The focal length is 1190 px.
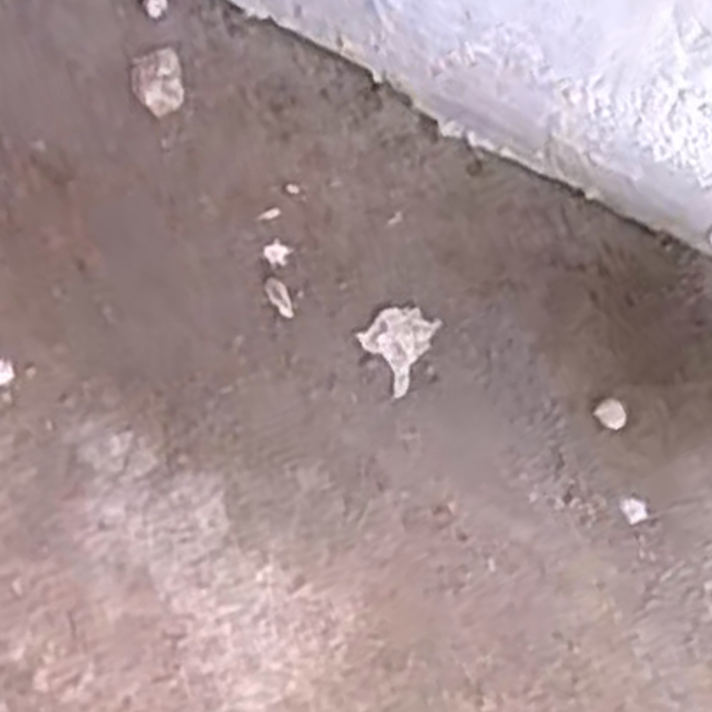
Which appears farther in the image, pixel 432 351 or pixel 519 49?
pixel 432 351

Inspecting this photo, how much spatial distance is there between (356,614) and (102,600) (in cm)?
12.1

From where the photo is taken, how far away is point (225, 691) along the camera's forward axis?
0.565 meters

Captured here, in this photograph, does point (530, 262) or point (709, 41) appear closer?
point (709, 41)

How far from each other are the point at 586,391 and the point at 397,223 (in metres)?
0.132

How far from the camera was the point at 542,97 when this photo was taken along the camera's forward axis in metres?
0.552

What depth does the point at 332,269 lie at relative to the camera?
620 mm

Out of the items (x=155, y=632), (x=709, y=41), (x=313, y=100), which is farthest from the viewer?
(x=313, y=100)

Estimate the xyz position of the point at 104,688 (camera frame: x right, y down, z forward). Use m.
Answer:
(-0.116, 0.153, 0.572)

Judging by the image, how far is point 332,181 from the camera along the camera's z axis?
25.06 inches

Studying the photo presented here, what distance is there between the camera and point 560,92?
540 millimetres

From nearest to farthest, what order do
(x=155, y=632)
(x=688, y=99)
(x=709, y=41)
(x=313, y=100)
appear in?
(x=709, y=41), (x=688, y=99), (x=155, y=632), (x=313, y=100)

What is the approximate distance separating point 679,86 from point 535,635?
0.846 feet

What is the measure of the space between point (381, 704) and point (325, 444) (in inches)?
4.88

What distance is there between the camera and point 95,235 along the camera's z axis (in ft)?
2.105

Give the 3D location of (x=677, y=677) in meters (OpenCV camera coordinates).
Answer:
(0.147, 0.147, 0.546)

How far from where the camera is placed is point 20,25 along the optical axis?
68.5 centimetres

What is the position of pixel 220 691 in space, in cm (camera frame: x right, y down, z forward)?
(-6.2, 15.4, 56.5)

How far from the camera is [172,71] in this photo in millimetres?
661

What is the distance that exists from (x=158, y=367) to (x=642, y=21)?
0.298 m

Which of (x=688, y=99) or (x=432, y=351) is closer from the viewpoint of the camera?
(x=688, y=99)

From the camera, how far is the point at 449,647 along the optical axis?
560mm

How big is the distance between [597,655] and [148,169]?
34.0 cm
